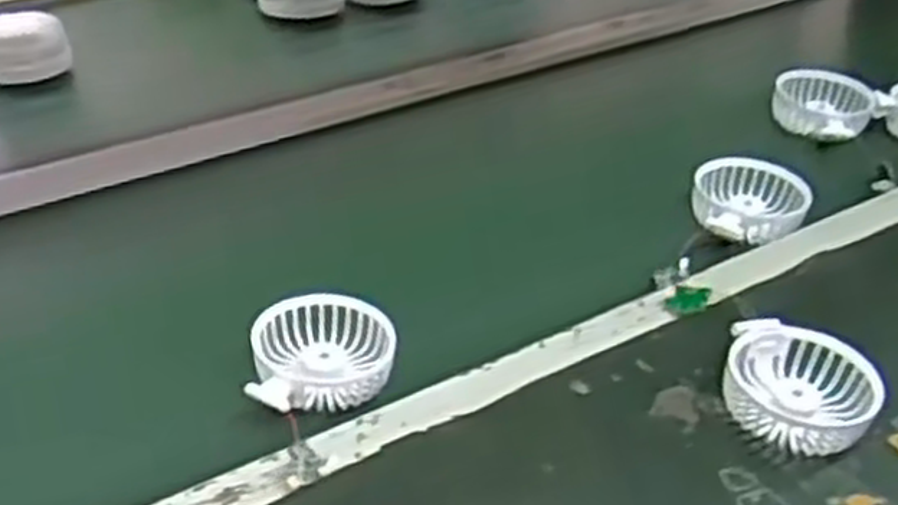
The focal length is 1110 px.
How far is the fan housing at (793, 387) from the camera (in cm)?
68.7
